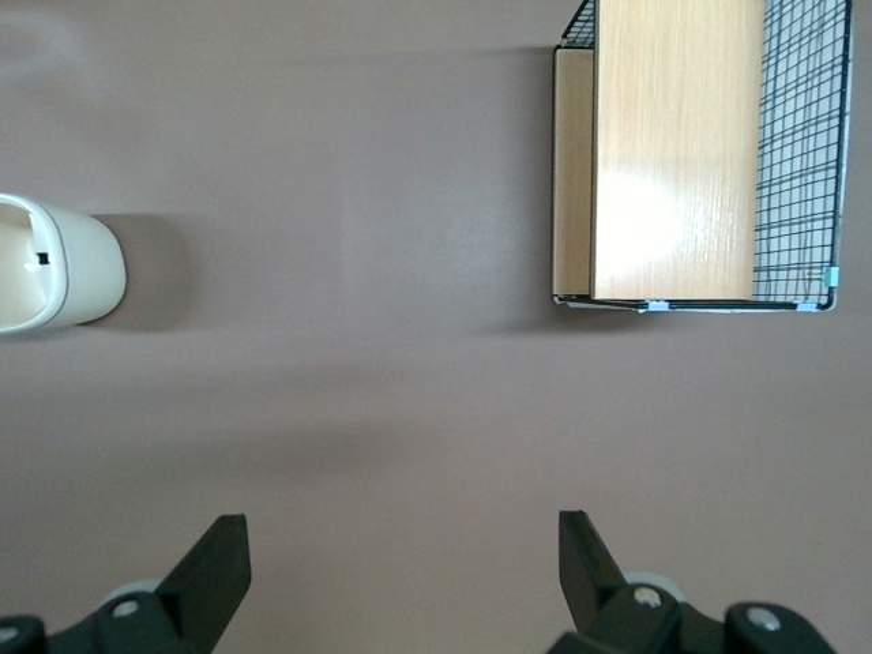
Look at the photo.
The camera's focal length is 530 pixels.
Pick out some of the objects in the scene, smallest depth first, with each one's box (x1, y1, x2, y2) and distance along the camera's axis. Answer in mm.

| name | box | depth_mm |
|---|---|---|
| black wire basket | [557, 0, 852, 312] | 442 |
| light wooden board | [593, 0, 764, 300] | 483 |
| white cup | [0, 193, 127, 335] | 492 |
| light wooden board | [553, 49, 594, 294] | 610 |

